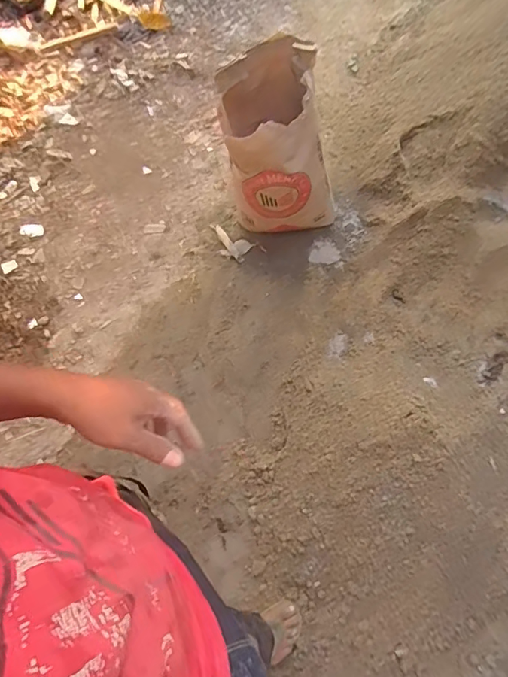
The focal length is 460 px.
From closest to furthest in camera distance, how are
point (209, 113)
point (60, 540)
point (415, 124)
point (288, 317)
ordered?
point (60, 540) < point (288, 317) < point (415, 124) < point (209, 113)

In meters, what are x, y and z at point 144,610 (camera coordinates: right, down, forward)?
(-0.082, 0.206, 0.343)

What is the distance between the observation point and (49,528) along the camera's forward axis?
1.117 ft

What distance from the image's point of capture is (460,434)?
3.748 ft

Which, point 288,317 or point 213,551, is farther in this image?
point 288,317

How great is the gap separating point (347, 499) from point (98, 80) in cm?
210.8

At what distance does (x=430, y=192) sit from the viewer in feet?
5.293

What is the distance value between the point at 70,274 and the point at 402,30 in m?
1.900

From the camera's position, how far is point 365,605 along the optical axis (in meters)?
1.133

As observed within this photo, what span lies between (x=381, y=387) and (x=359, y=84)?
5.043ft

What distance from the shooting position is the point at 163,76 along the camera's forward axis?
2173mm

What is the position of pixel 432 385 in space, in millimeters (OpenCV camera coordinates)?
(512, 136, 1293)

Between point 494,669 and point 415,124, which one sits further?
point 415,124

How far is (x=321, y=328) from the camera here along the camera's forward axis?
1562 millimetres

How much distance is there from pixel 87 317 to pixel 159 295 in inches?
10.92

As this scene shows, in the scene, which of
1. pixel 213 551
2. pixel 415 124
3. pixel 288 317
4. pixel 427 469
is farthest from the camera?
pixel 415 124

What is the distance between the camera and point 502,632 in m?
1.119

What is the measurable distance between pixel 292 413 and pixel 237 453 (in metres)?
0.207

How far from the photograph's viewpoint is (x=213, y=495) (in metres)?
1.347

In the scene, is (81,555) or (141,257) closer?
(81,555)

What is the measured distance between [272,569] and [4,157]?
1903mm

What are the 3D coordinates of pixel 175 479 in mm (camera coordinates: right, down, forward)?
(-235, 427, 1380)

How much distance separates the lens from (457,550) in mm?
1099
